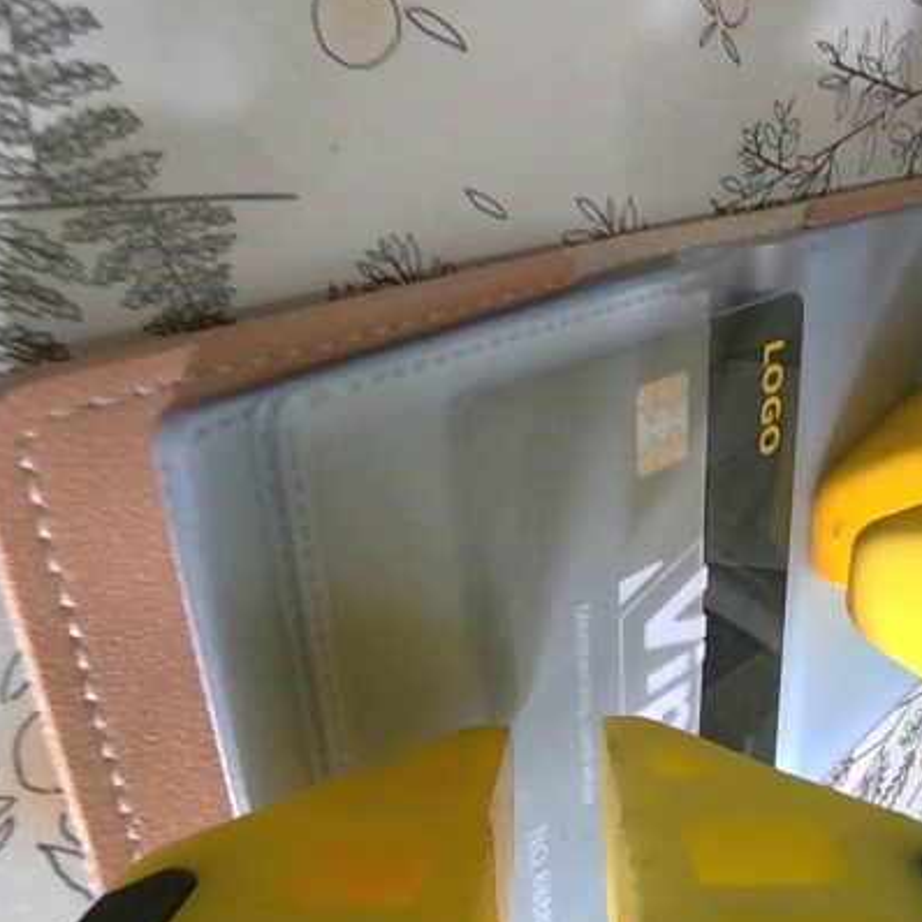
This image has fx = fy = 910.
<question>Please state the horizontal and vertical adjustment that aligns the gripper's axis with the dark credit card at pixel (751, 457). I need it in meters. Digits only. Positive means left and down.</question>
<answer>(-0.026, -0.017)</answer>
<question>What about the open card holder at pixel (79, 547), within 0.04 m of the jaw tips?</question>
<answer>no</answer>
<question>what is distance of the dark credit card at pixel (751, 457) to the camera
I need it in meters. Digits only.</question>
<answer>0.120</answer>
